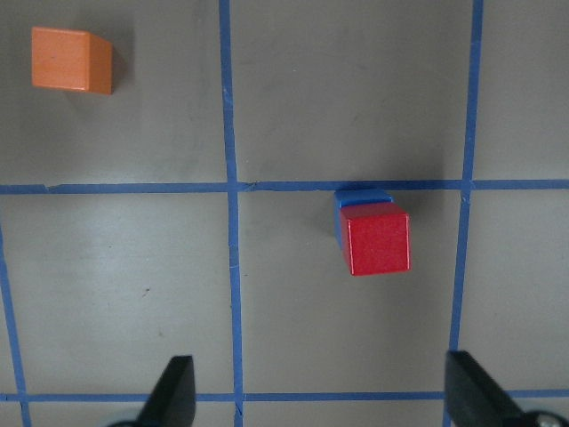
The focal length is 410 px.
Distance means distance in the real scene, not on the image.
| distance from point <553, 37> to point <28, 61> | 19.8 inches. |
| blue block position in the image | <360, 197> |
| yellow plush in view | NO. |
| point <226, 397> distance to camera | 18.2 inches. |
